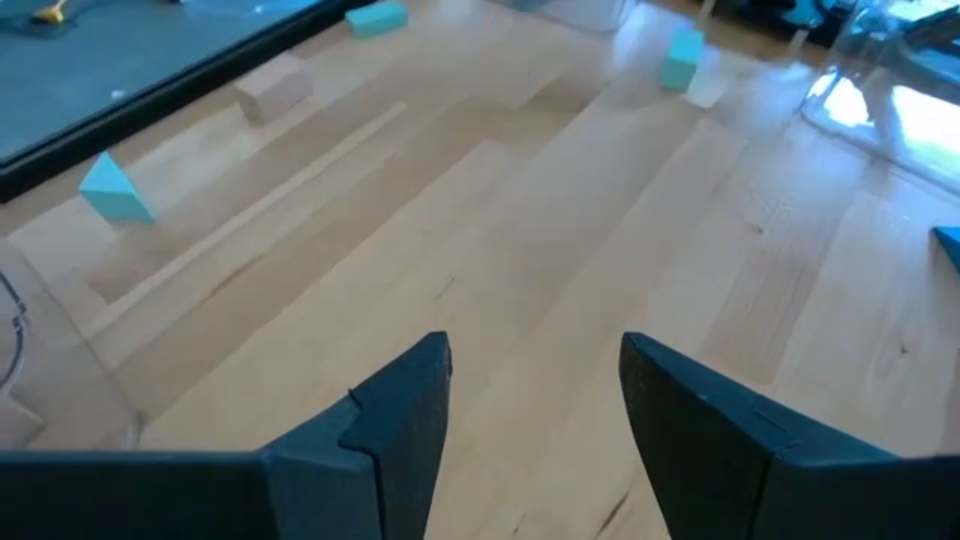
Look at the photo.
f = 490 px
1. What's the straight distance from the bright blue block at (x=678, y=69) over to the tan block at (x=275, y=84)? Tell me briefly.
About 38.3 centimetres.
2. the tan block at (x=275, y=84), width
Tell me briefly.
4.3 centimetres or so.
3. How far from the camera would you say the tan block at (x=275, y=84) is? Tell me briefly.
The tan block at (x=275, y=84) sits about 42.7 centimetres away.
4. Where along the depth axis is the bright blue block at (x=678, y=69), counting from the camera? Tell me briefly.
About 47.8 centimetres from the camera.
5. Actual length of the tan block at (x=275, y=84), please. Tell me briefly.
It's about 6.5 centimetres long.
